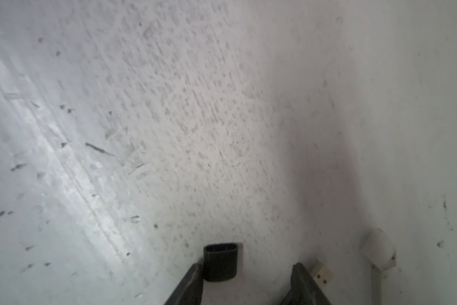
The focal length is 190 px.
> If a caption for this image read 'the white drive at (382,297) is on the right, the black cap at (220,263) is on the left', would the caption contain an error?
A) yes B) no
B
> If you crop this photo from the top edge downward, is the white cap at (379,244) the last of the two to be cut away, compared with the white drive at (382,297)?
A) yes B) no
B
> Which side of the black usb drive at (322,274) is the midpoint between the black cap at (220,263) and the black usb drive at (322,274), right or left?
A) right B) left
B
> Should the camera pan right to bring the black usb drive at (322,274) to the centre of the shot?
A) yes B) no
A
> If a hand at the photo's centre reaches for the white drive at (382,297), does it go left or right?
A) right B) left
A
